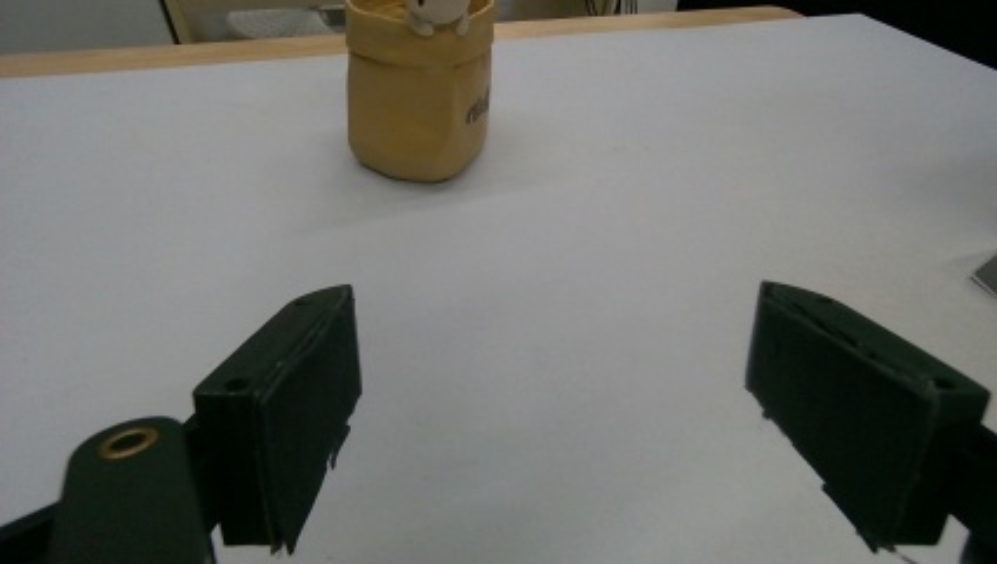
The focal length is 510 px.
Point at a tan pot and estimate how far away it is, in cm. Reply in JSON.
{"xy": [419, 76], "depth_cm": 22.8}
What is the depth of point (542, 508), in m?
0.155
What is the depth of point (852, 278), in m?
0.242
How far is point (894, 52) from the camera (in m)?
0.476
